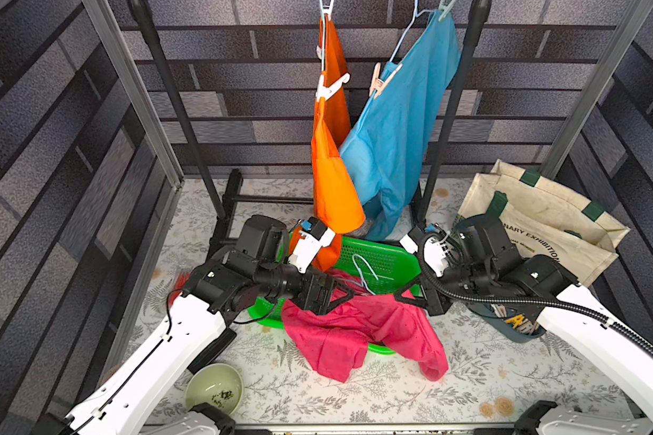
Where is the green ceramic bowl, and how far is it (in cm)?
(210, 385), 81.7 cm
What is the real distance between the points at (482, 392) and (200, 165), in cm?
82.0
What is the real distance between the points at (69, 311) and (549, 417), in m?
0.933
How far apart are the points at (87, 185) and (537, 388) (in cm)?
107.8
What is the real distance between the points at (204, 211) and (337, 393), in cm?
64.8
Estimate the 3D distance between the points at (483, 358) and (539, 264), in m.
0.434
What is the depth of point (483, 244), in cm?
57.1
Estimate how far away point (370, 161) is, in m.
0.671
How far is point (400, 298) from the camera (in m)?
0.697
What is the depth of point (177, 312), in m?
0.487
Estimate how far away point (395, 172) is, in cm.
78.9
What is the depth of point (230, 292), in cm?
50.6
